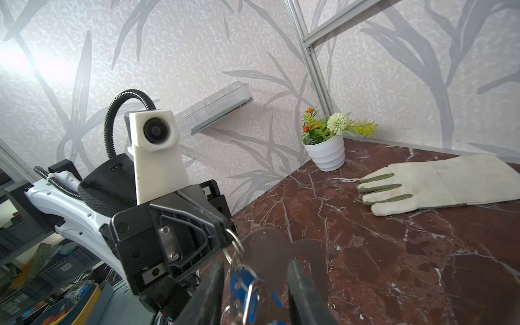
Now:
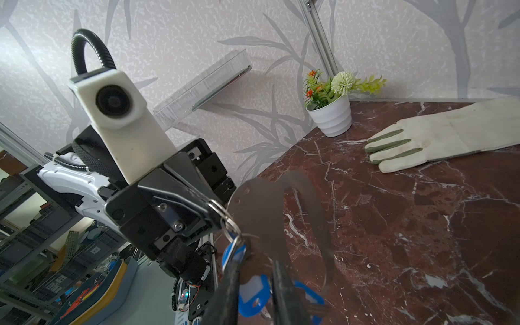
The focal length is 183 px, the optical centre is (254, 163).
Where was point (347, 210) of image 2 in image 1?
[340, 251]
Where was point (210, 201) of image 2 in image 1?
moved
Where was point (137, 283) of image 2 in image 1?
[110, 314]
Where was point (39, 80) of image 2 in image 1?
[40, 91]
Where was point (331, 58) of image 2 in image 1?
[327, 97]
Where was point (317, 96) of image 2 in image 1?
[313, 132]
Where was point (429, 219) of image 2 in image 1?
[421, 270]
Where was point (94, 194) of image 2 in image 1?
[83, 219]
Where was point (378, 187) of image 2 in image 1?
[371, 230]
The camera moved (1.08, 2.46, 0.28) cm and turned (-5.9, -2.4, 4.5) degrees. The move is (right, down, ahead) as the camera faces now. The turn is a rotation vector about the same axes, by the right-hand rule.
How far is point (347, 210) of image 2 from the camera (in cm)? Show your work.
Same point in image 1: (340, 251)
Lens distortion: small, but non-square pixels can throw off triangulation
Depth: about 39.6 cm
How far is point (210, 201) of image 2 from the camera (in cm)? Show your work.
Same point in image 1: it moved, so can't triangulate
Depth: about 10.9 cm
